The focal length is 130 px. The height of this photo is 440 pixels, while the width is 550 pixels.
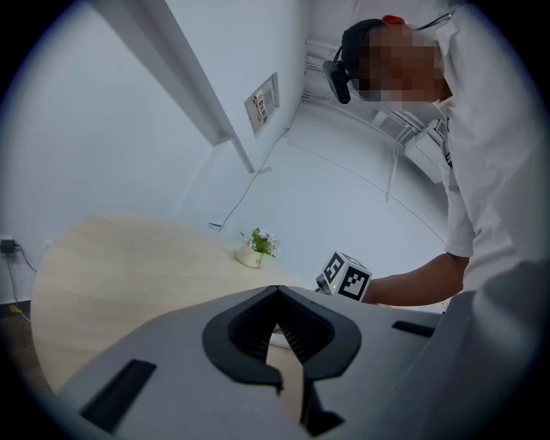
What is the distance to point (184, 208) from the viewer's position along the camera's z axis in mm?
942

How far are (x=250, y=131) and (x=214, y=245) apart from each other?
3.454 ft

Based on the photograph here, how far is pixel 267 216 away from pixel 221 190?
0.67m

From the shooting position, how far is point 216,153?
3.152 feet

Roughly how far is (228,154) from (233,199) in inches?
24.10

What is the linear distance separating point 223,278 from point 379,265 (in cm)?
199.4

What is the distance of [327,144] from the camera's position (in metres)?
1.67

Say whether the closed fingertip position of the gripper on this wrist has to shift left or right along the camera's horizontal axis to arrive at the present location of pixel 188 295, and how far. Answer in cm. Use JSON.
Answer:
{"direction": "left", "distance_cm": 19.7}

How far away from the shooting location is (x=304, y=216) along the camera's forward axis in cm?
160.9

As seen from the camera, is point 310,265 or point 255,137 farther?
point 310,265

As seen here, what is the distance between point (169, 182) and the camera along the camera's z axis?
739mm

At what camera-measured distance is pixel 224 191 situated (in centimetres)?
129.7

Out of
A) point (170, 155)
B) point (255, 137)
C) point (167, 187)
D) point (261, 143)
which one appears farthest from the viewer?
point (261, 143)

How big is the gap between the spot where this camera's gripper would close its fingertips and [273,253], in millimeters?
443

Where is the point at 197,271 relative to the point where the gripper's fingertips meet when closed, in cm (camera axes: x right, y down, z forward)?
(-23.5, 9.9, 22.0)

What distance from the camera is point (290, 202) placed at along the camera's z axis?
164.1 centimetres

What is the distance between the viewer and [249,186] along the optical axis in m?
1.71

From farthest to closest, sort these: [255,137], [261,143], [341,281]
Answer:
[261,143] > [255,137] > [341,281]

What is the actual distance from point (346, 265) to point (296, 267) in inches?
57.77

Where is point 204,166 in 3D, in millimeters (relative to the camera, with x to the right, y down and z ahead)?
(-588, -446, 951)

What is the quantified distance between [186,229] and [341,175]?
1.85m

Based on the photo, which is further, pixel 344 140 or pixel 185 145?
pixel 344 140

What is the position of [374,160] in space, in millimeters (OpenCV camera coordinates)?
(1534, -915, 1584)

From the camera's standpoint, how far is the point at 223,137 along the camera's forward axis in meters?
0.96

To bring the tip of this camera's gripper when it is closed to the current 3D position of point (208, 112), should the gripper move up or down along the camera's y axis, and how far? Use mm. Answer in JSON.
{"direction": "up", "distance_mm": 830}

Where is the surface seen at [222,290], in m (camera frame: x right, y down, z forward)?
(-0.143, 0.193, 0.311)

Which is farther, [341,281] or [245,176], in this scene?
[245,176]
